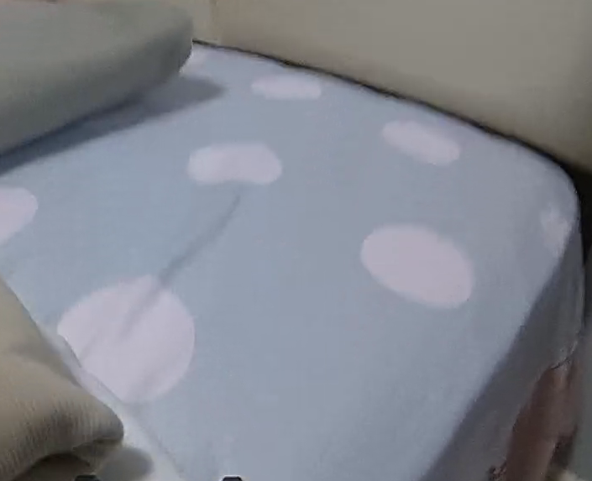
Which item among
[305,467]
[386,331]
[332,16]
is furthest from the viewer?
[332,16]

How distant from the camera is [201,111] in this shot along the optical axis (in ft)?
1.690

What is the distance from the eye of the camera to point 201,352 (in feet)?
0.860

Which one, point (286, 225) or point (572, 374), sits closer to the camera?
point (286, 225)

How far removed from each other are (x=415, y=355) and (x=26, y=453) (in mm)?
192

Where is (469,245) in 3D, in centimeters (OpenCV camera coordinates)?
(10.8, 0.1, 38.0)

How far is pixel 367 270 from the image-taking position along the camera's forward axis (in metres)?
0.336

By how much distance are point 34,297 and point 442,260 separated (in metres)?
0.224

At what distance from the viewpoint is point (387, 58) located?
1.998 feet

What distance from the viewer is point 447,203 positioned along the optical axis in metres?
0.422

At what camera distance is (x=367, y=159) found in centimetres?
46.3

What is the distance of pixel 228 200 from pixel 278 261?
0.227ft

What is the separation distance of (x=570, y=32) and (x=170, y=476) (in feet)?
1.640

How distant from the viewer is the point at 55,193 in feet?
1.214

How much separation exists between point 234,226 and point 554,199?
28.5 centimetres

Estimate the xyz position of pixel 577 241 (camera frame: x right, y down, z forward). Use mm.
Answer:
(249, -7, 514)

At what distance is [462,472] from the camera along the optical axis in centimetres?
30.7

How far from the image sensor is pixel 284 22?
65.9cm

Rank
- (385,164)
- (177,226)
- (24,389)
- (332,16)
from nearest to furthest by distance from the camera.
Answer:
(24,389) < (177,226) < (385,164) < (332,16)

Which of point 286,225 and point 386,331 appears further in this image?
point 286,225

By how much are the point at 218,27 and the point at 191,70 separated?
114mm

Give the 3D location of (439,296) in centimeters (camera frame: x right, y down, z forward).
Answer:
(7.7, 2.8, 32.8)

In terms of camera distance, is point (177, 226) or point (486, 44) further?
point (486, 44)
